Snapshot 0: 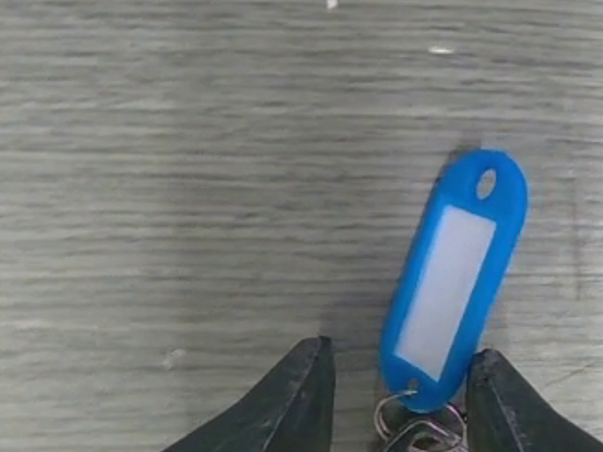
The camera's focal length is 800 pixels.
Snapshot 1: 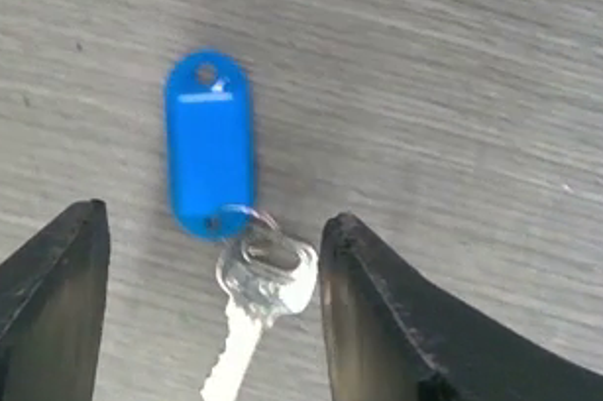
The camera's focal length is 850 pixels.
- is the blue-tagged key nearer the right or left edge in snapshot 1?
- Left
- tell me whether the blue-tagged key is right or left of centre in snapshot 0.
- Right
